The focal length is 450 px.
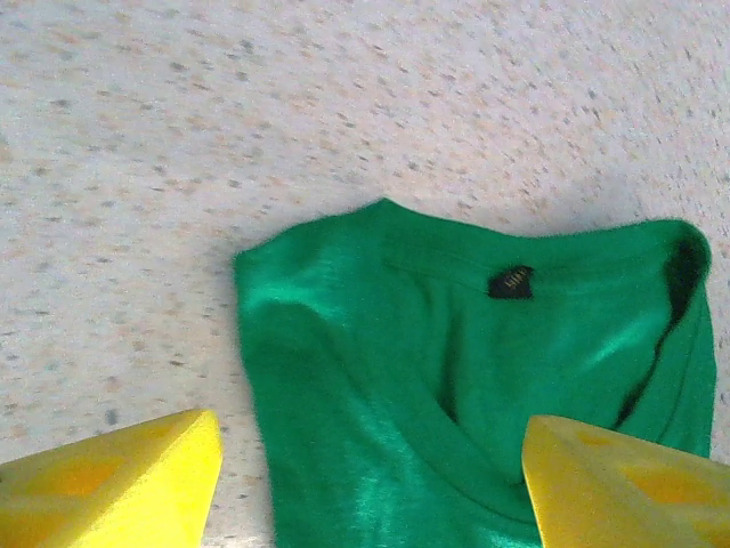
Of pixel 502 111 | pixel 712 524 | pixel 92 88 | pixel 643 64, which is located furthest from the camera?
pixel 643 64

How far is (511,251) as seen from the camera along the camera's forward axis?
0.600 feet

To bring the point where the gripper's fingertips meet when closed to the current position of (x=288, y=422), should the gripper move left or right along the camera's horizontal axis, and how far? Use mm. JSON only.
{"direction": "left", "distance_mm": 28}

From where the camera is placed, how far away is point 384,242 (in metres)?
0.168

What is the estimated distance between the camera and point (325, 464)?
0.153m

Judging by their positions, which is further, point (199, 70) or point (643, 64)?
point (643, 64)

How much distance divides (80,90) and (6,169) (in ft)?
0.114

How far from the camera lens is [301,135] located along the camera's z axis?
173mm

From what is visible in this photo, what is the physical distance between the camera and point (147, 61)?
0.154 meters

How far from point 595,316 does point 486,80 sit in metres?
0.115

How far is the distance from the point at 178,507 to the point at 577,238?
0.581 feet

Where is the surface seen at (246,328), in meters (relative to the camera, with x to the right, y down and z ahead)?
(-0.041, 0.019, 0.152)

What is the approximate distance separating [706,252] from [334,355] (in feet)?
0.567

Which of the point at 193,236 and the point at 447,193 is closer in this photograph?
the point at 193,236

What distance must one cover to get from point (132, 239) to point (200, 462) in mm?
97

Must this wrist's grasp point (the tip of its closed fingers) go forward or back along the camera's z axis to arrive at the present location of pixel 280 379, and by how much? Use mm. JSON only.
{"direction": "forward", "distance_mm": 61}

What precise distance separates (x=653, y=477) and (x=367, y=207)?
0.123m

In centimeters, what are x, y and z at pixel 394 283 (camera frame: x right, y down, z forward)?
(1.1, 0.4, 17.0)

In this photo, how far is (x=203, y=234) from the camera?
161mm

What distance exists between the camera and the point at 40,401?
0.144 meters

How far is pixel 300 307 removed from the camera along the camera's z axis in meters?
0.153

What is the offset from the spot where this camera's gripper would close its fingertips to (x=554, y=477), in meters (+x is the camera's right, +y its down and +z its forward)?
(0.033, 0.002, -0.014)

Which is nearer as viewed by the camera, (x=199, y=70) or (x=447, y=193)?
(x=199, y=70)

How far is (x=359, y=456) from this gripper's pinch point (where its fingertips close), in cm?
6.8

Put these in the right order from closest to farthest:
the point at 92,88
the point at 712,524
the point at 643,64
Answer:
the point at 712,524, the point at 92,88, the point at 643,64

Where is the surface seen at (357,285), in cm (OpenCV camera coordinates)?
(-0.3, 0.4, 15.8)

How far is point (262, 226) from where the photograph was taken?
6.61 inches
